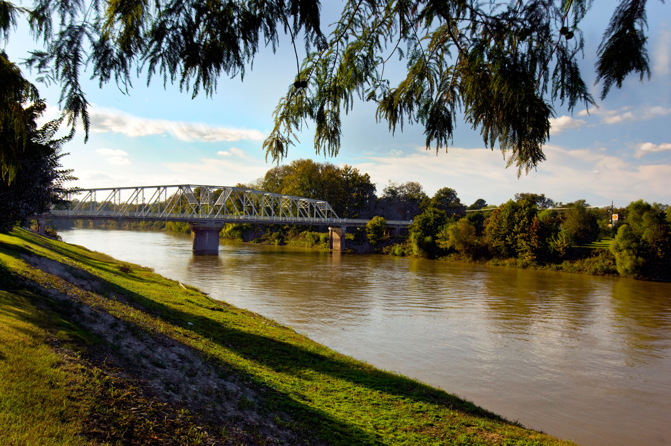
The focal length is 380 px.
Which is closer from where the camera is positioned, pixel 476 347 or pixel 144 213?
pixel 476 347

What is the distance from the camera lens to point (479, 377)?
1047 centimetres

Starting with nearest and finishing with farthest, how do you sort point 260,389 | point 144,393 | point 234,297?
1. point 144,393
2. point 260,389
3. point 234,297

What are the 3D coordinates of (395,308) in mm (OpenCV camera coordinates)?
(3061, 4322, 19547)

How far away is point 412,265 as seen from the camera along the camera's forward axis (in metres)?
42.5

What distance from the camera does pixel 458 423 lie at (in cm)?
662

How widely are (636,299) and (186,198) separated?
61855 millimetres

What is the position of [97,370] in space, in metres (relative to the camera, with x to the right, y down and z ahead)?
(-3.16, 1.95, 5.09)

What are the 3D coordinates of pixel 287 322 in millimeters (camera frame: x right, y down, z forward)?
(-1939, 3999, 15453)

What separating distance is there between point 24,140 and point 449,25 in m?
3.90

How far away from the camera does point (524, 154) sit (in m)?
3.57

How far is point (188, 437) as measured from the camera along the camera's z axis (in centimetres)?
428

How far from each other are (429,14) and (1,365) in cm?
608

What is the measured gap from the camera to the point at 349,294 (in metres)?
23.3

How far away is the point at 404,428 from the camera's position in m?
6.16

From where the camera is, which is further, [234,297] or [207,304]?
[234,297]

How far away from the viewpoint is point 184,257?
4259 centimetres

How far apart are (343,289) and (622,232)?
2775 cm

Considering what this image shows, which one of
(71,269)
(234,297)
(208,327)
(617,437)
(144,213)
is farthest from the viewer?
(144,213)

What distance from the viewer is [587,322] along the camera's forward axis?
1800 centimetres

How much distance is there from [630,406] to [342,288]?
17.5 m

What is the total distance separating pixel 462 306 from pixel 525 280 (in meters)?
15.0
